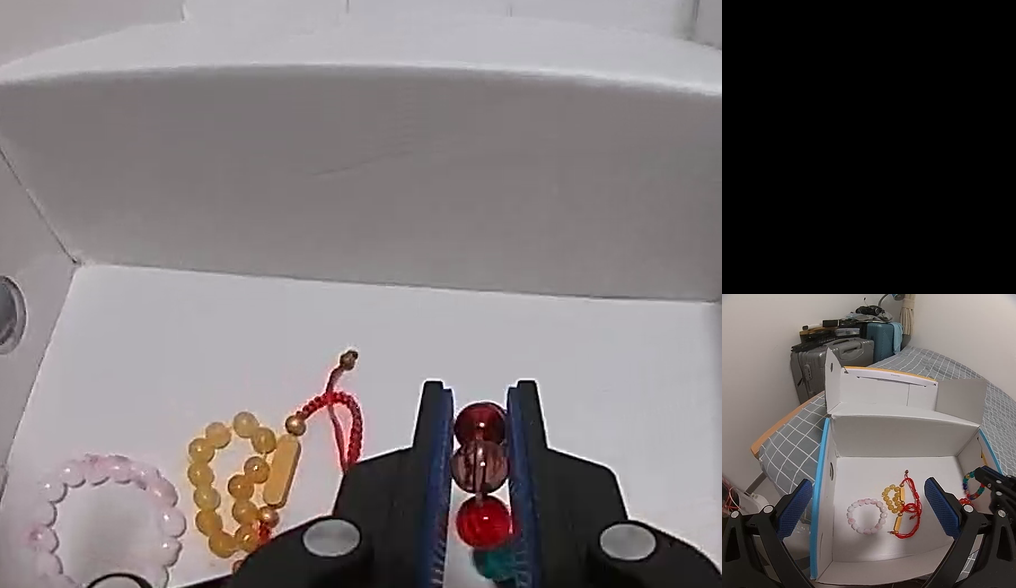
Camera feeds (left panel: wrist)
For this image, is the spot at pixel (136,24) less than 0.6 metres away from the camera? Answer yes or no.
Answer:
Yes
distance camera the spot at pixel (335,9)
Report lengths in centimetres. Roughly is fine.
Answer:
42 centimetres
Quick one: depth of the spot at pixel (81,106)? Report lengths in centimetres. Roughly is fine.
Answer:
25 centimetres
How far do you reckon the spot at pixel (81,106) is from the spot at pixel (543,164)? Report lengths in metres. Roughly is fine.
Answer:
0.18 metres
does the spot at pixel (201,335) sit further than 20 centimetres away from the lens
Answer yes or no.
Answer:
Yes
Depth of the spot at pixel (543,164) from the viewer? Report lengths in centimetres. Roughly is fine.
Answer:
23 centimetres
